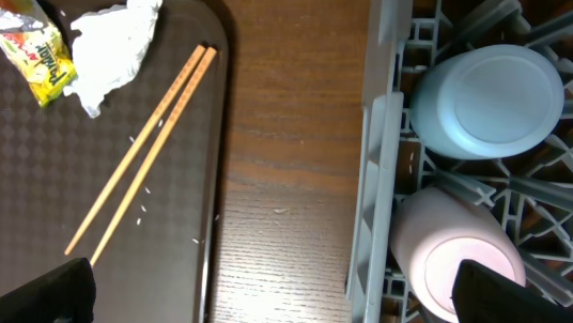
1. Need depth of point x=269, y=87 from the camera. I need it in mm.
296 millimetres
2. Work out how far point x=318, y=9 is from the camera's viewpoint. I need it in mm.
284 millimetres
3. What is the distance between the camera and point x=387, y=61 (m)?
0.193 metres
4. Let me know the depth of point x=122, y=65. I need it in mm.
290 millimetres
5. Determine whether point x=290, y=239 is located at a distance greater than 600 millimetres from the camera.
no
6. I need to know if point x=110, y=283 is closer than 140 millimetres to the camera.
no
